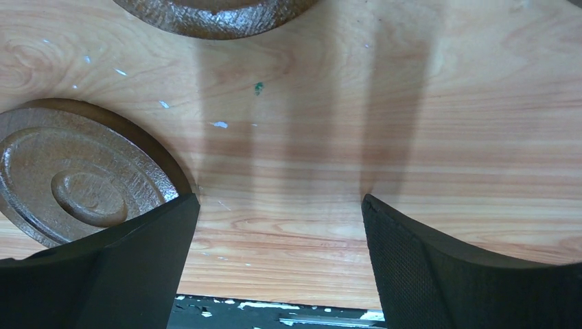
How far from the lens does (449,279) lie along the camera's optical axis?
6.8 cm

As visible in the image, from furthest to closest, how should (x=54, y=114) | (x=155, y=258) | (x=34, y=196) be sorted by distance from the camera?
1. (x=34, y=196)
2. (x=54, y=114)
3. (x=155, y=258)

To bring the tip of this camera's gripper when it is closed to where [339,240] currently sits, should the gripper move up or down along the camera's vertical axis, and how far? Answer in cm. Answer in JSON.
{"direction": "down", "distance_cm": 2.5}

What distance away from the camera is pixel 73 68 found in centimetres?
12.6

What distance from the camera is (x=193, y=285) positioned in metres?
0.204

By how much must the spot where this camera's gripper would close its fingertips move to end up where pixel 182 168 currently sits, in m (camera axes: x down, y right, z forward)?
(-0.016, -0.048, 0.001)

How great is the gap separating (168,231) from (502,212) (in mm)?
158

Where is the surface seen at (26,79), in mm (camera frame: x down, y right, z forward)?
(-38, -117, 131)

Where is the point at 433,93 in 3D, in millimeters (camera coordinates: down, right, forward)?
(-28, 58, 118)

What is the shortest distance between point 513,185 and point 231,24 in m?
0.144

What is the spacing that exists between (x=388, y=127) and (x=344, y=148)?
22 mm

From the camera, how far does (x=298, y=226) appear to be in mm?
165

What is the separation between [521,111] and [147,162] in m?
0.164

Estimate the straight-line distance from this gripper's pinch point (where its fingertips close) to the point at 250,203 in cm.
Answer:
1.8

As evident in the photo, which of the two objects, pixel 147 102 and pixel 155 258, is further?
pixel 147 102

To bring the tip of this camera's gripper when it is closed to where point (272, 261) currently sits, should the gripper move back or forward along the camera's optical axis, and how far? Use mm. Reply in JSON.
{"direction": "forward", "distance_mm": 34}

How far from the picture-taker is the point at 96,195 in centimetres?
15.1

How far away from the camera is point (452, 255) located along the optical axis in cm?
7.3

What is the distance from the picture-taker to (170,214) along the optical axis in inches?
4.60

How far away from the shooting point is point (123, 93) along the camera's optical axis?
13.0cm

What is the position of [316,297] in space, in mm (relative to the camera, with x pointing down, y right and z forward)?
(92, 19, 200)

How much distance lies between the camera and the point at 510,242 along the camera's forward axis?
0.516ft

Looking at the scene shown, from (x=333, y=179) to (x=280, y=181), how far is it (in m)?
0.026

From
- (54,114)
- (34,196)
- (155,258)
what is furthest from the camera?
(34,196)

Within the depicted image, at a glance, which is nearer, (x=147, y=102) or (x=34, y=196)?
(x=147, y=102)

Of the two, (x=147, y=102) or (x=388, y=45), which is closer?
(x=388, y=45)

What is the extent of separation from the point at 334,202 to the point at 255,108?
0.208ft
